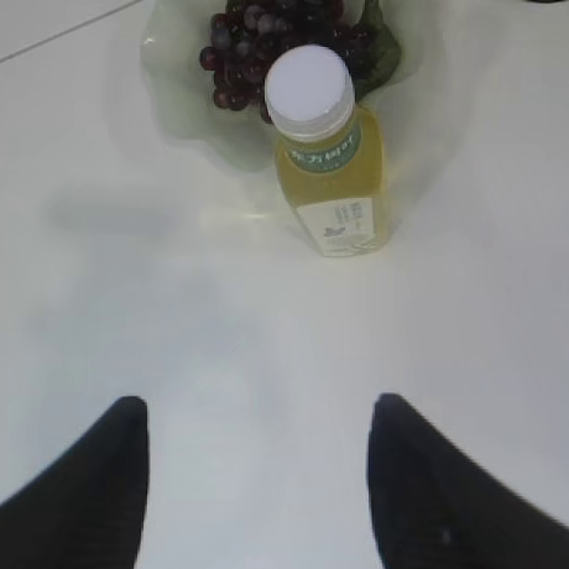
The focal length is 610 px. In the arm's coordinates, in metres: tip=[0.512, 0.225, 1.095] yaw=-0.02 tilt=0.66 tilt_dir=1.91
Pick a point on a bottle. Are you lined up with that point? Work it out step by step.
Bottle: at (328, 154)
Where the gripper would land if lowered straight down: (369, 430)
Error right in the image ≈ -0.005 m
Error up in the image ≈ 0.136 m
Image right, in the arm's axes = (cos(yaw), sin(yaw)) = (cos(-0.02), sin(-0.02)) = (1.000, -0.020)
Image up, in the arm's axes = (-sin(yaw), cos(yaw)) = (0.020, 1.000)
Move = error right × image right + error up × image up = -0.005 × (1.000, -0.020) + 0.136 × (0.020, 1.000) = (-0.002, 0.136) m
New position = tip + move = (0.512, 0.225) + (-0.002, 0.136) = (0.510, 0.361) m
Length of the move = √((-0.002)² + 0.136²) = 0.136 m
Lined up (within 0.02 m)? 0.136 ≥ 0.02, so no
